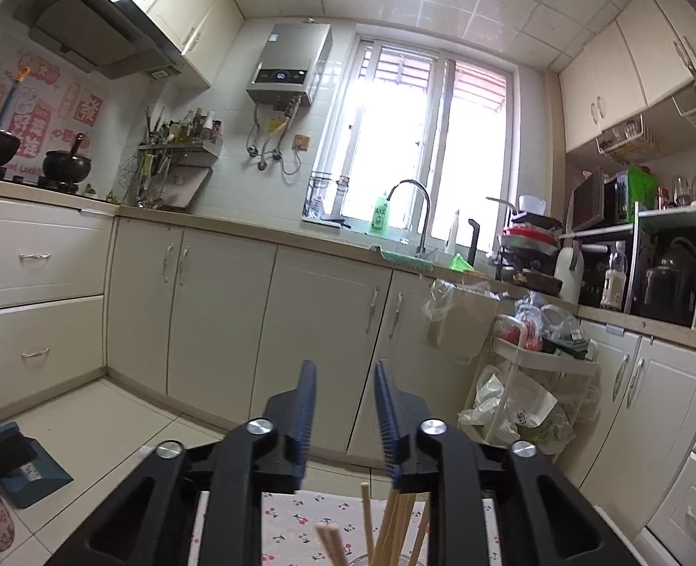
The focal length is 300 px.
How far away does the point at (x=181, y=137) sit from the point where this was shot? Estimated at 1344 mm.
What's the distance from my viewpoint to the point at (x=359, y=422)? The point at (x=359, y=422) sits about 964 mm away.
How far is the point at (x=494, y=419) from where the picture was taken? I'd estimate 689 mm.
please estimate depth for the point at (x=487, y=416) Its depth is about 710 mm.
distance camera the point at (x=502, y=246) Its depth is about 1293 mm.
What distance is the point at (x=357, y=230) from the camera at? 1529 mm.
Check whether the distance from the camera to the point at (x=185, y=338) exceeds 1700 mm. Nope.
Distance from the point at (x=502, y=246) to the point at (x=357, y=230)? About 722 mm, straight-line.
